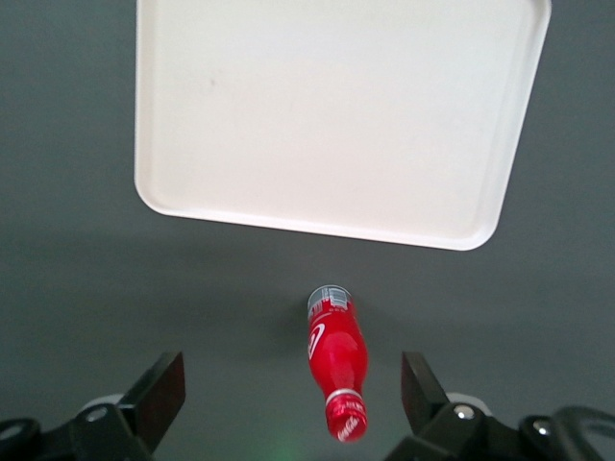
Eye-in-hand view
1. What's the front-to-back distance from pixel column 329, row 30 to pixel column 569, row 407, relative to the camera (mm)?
114 mm
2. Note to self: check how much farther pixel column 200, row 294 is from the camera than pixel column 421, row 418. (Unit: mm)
306 mm
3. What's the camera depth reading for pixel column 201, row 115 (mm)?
367 mm
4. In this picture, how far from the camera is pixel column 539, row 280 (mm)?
424 mm
